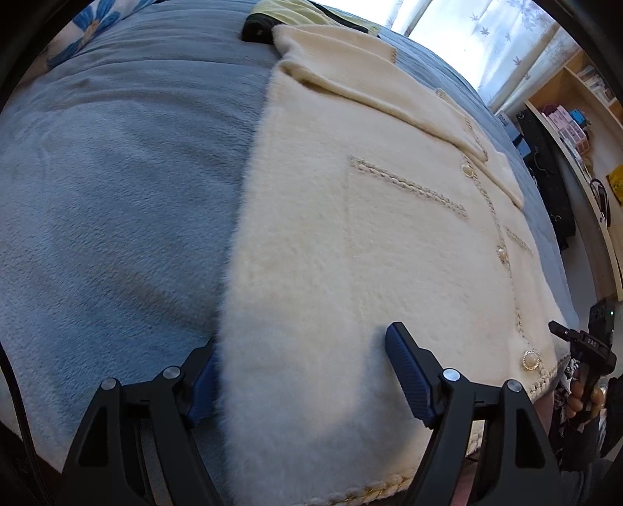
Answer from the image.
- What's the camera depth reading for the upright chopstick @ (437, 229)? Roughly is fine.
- I'd need a view that shows the upright chopstick, and this one doesn't.
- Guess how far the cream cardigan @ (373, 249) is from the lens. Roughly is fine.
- 0.14 meters
